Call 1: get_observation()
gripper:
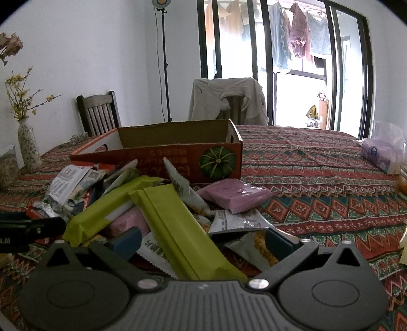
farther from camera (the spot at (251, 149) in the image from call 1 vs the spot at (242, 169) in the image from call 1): the spot at (251, 149) in the image from call 1
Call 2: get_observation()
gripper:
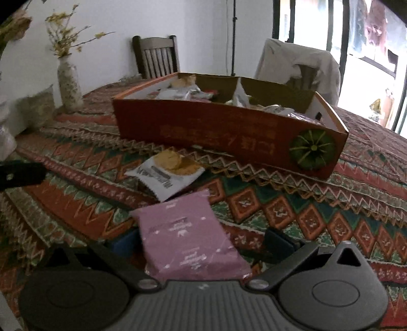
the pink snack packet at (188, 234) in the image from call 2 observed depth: 5 inches
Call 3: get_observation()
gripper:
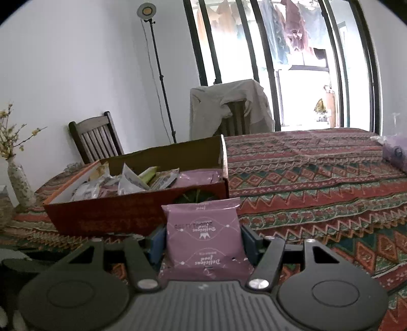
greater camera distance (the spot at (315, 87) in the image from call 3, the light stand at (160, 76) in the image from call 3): the spot at (315, 87) in the image from call 3
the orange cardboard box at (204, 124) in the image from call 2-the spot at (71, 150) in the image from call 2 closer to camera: the orange cardboard box at (204, 124) in the image from call 2
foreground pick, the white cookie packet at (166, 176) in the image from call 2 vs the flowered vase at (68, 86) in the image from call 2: the white cookie packet
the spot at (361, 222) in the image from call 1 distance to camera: 8 inches
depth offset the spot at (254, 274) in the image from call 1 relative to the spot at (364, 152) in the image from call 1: -9 inches
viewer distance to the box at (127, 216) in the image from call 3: 9 inches
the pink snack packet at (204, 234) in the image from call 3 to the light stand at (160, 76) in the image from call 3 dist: 70 inches
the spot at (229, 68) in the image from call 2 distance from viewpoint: 61 inches
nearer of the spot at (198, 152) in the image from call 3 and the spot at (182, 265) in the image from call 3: the spot at (182, 265) in the image from call 3
